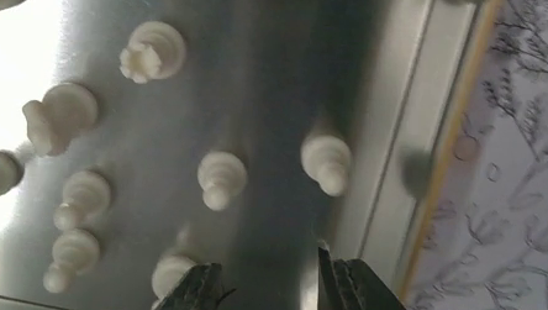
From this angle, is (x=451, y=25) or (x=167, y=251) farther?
(x=167, y=251)

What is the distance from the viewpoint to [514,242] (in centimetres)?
19.7

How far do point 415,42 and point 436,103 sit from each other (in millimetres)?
21

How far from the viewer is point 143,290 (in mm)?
196

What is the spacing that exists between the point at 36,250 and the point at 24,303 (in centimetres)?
2.3

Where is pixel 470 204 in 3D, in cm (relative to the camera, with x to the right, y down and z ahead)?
(7.1, 1.7, 19.2)

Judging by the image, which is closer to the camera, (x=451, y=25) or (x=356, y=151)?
(x=451, y=25)

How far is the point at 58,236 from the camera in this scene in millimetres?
188

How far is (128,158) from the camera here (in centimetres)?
18.0

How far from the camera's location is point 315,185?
0.184 metres

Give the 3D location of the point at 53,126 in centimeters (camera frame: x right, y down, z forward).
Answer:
(-6.3, -0.8, 15.0)

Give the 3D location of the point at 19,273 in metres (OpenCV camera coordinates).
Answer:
(-0.091, 0.042, 0.194)

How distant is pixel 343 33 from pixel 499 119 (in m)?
0.063

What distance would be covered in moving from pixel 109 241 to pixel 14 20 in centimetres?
8.1

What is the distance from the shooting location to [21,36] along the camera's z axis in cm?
16.5

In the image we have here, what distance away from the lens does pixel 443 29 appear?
0.528ft

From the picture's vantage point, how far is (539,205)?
19.3 cm

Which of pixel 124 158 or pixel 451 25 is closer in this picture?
pixel 451 25

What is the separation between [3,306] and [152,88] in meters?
0.100

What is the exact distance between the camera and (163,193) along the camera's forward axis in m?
0.184

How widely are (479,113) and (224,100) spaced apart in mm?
87
